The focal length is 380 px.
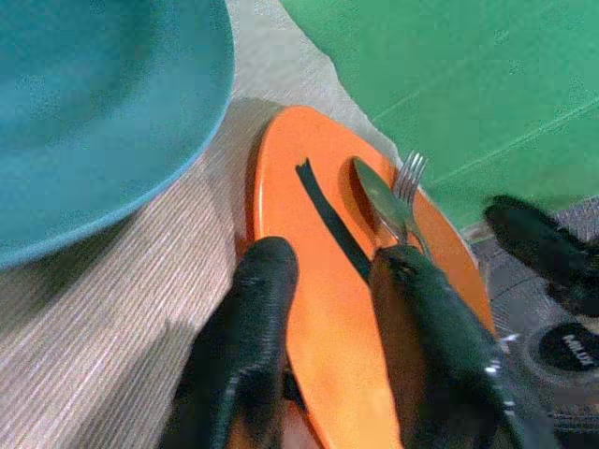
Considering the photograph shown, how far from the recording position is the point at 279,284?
8.1 cm

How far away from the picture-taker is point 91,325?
0.09 metres

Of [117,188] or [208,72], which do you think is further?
[208,72]

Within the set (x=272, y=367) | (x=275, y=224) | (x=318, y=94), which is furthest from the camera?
(x=318, y=94)

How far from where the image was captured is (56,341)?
0.09m

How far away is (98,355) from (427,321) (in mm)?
77

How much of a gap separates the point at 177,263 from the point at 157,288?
1.1cm

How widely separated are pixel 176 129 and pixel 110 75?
28 millimetres

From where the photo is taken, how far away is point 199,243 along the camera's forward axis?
0.427 feet

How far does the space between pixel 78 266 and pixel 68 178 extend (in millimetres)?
23

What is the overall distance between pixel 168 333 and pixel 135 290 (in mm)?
15

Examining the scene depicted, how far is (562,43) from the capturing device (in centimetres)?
26.6

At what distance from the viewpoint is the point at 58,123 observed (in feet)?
0.33

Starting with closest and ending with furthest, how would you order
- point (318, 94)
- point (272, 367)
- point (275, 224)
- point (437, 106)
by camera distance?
1. point (272, 367)
2. point (275, 224)
3. point (318, 94)
4. point (437, 106)

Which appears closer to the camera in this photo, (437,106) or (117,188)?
(117,188)

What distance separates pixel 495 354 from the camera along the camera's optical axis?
0.06 metres

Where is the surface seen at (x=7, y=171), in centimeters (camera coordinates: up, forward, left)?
(1.2, 8.5, 6.6)

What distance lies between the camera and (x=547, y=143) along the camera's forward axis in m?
0.32

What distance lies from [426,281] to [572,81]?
0.968ft

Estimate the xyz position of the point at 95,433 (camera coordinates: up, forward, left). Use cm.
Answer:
(-4.6, 8.5, 4.6)

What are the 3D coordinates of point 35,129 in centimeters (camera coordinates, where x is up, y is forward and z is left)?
(2.4, 9.5, 6.7)

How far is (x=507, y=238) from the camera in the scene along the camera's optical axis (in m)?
0.28

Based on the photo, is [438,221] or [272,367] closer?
[272,367]
